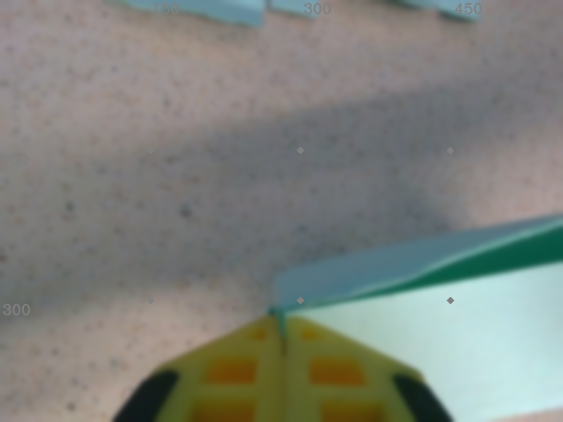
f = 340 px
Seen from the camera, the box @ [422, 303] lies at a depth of 0.099 metres.
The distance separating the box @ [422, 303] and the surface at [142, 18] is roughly 0.244 metres.
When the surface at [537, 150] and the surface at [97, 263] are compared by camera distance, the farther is the surface at [537, 150].
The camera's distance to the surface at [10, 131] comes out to 0.196 metres.
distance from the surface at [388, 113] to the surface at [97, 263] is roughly 0.216 metres
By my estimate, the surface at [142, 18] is 0.228 metres from the camera.
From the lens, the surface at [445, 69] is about 0.270 metres away.
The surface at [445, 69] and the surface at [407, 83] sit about 0.039 metres from each other.
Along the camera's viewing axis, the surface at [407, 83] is 0.260 metres out.
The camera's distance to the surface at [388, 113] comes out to 0.250 metres.
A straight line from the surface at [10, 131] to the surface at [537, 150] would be 0.369 metres long.
